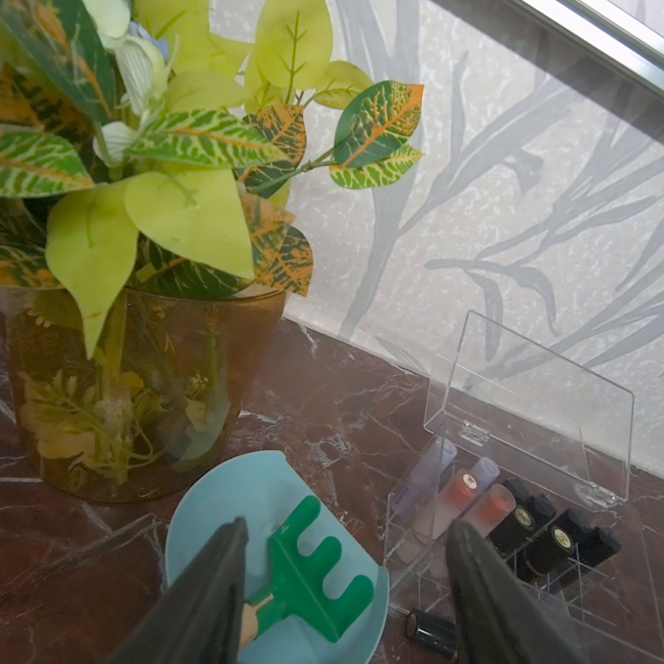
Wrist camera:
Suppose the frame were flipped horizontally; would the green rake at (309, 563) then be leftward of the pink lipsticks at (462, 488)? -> No.
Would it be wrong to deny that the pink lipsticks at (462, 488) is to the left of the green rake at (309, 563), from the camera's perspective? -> No.
